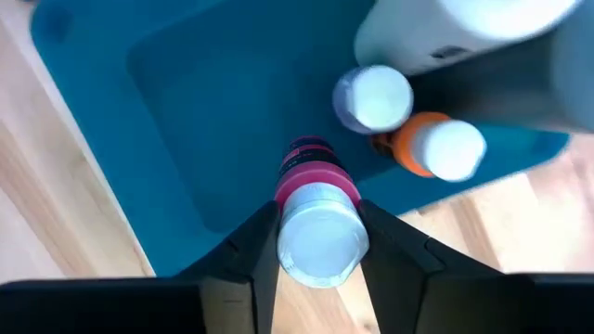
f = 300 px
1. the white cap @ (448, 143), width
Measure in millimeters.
28mm
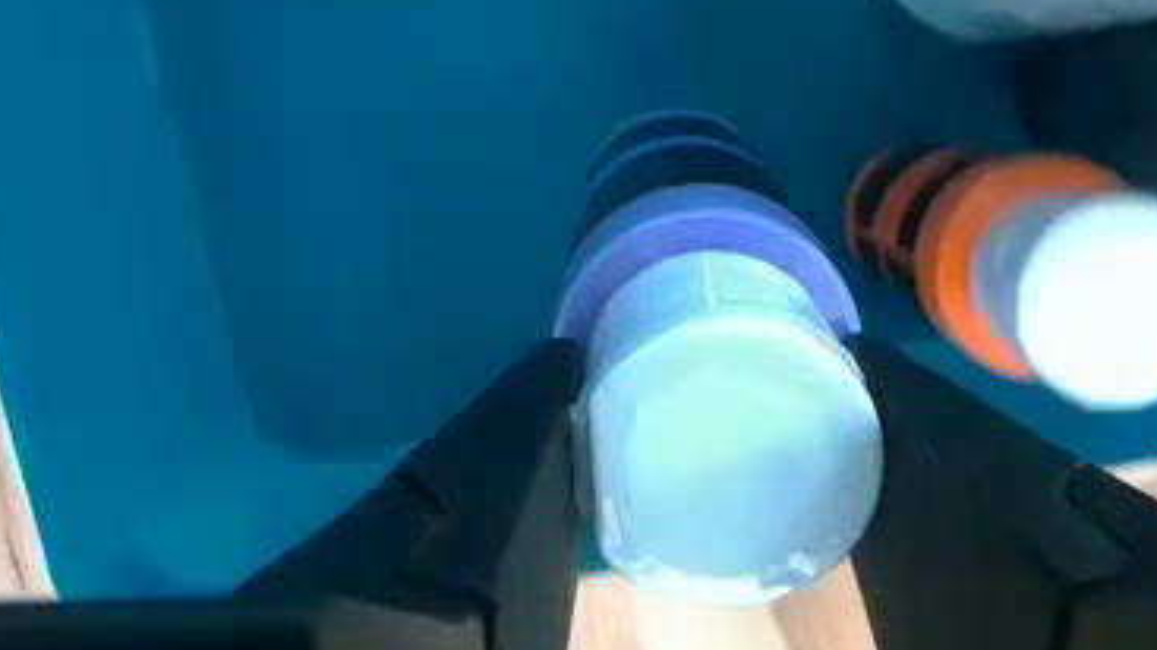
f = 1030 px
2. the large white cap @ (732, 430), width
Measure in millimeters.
25mm
